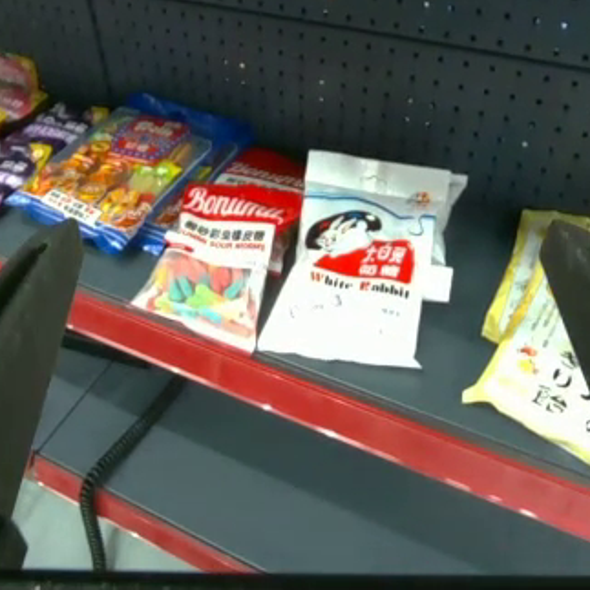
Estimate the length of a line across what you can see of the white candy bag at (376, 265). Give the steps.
Physical size: about 11.8 cm
Opposite edges: (298, 245), (425, 278)
Apparent size = sqrt((425 - 298)^2 + (278 - 245)^2) = 131 px
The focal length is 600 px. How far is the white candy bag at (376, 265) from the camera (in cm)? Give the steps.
Depth = focal length * physical size / apparent size = 600 * 11.8 / 131 = 54.0 cm
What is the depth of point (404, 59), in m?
0.602
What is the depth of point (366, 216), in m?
0.570
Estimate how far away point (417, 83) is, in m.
0.613
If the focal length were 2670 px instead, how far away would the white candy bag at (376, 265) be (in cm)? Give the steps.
Depth = focal length * physical size / apparent size = 2670 * 11.8 / 131 = 240.5 cm
